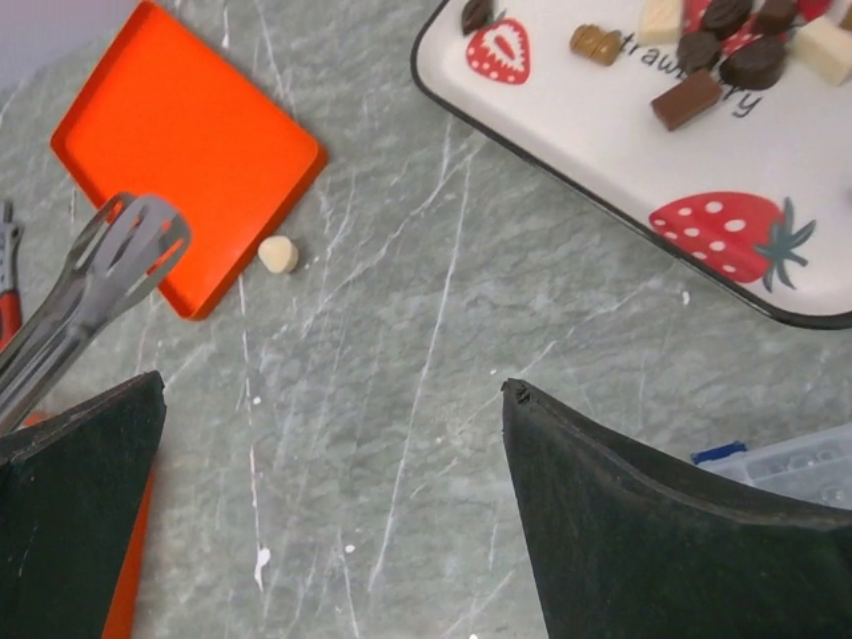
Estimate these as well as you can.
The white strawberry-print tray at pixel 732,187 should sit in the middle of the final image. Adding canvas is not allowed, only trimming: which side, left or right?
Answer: Left.
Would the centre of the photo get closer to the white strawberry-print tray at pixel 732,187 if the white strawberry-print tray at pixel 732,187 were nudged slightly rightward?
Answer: No.
